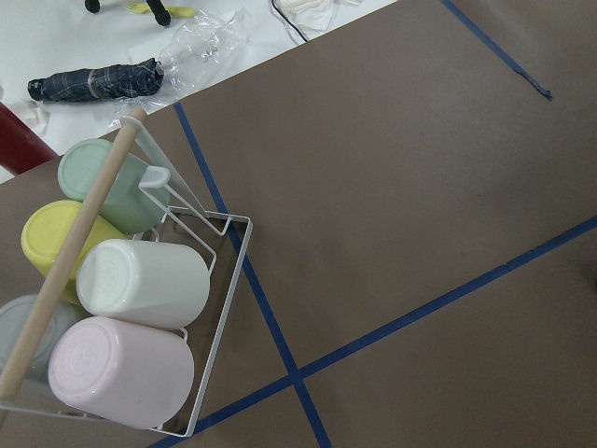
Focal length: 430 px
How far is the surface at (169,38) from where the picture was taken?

81.9 cm

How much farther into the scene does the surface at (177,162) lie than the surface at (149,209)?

16.6 cm

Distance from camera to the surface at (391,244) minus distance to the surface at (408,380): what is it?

6.0 cm

